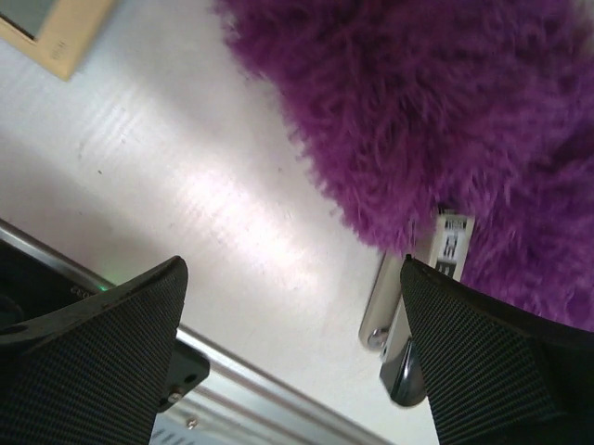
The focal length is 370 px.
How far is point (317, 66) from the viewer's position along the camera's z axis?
0.151m

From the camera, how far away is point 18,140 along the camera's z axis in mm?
190

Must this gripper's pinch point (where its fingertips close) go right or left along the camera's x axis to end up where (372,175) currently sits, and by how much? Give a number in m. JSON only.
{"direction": "right", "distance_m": 0.038}

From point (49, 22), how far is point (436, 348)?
7.87 inches

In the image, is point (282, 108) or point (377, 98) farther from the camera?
point (282, 108)

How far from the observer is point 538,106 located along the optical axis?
16.2 cm

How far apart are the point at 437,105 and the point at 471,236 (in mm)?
82

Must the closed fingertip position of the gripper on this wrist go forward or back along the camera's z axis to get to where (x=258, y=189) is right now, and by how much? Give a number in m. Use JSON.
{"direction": "forward", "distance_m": 0.073}

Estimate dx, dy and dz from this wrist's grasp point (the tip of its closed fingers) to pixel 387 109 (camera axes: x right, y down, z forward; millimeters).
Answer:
(41, -67, 11)

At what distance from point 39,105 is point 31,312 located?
12.4 centimetres

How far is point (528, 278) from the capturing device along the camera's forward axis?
19.8 centimetres

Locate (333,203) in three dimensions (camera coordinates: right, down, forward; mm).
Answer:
(23, -12, 233)

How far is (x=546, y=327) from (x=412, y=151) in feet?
0.354

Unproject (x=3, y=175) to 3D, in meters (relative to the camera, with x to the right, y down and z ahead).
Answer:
(-0.162, -0.026, 0.199)

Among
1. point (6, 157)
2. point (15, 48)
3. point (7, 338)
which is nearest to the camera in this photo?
point (7, 338)

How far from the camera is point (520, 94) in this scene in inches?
6.21

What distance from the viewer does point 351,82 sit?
155 millimetres

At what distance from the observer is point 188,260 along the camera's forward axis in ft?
0.790

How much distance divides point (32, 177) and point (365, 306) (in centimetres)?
23.3

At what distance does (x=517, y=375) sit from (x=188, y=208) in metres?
0.190

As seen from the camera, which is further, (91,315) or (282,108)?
(282,108)

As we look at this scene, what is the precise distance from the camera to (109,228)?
0.730 ft

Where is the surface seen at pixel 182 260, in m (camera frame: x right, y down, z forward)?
(-0.045, 0.015, 0.144)

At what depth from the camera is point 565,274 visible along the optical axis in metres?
0.192

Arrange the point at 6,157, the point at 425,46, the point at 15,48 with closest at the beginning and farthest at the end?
the point at 425,46 < the point at 15,48 < the point at 6,157

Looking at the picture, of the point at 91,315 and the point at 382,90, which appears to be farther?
the point at 382,90

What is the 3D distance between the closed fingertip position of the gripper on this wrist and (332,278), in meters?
0.120
